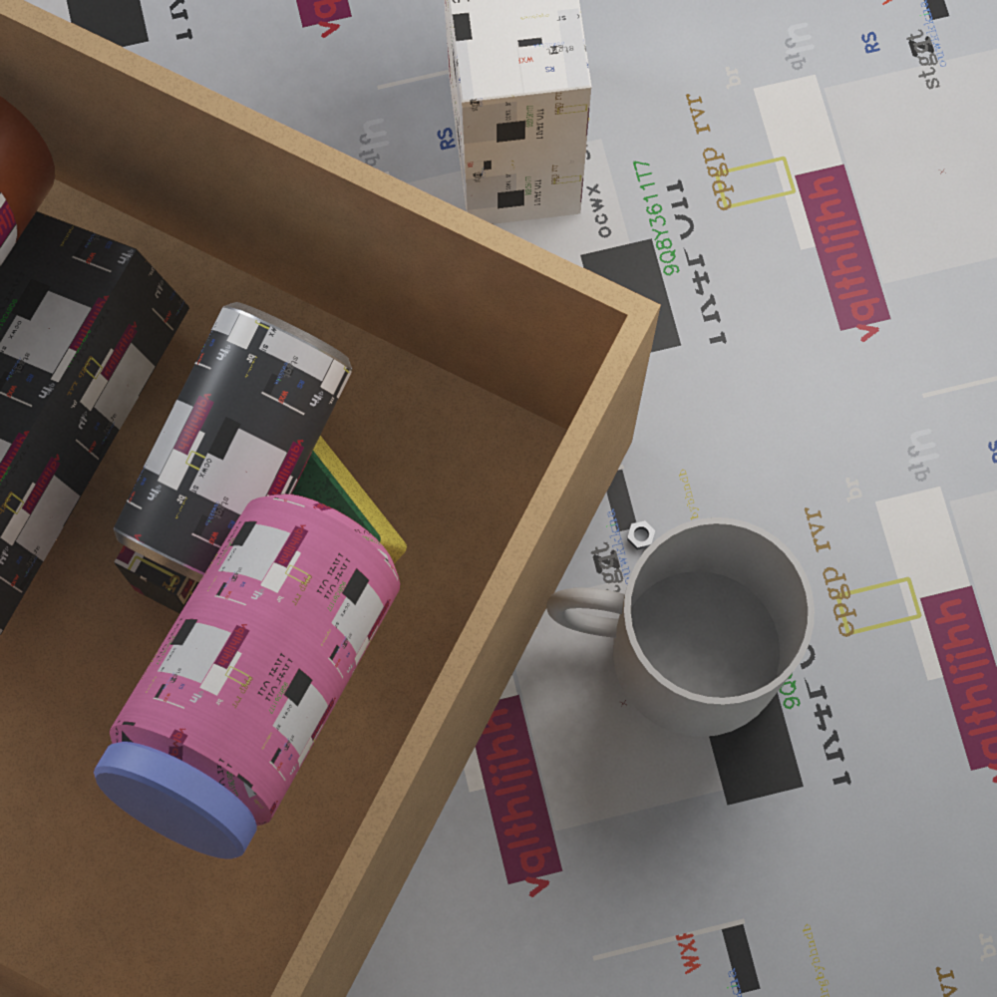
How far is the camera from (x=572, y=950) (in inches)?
42.01

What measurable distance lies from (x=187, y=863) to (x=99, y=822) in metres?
0.051

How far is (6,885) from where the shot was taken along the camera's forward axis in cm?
107.4

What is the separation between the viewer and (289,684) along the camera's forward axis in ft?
2.872

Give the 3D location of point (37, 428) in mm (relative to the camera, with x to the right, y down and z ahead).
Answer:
(-223, -34, 1022)

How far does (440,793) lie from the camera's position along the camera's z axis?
3.359ft

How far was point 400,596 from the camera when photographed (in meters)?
1.109

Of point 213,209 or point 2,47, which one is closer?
point 2,47

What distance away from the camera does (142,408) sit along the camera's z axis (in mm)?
1135

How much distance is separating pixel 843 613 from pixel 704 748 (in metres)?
0.103

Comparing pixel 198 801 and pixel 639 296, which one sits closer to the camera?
pixel 198 801

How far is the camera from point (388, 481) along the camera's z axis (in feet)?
3.689

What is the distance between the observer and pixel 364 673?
1.099 metres

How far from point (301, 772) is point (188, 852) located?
7.0 cm

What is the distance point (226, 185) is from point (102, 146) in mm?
83

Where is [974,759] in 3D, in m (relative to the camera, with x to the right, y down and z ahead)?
(0.245, 0.134, 1.090)
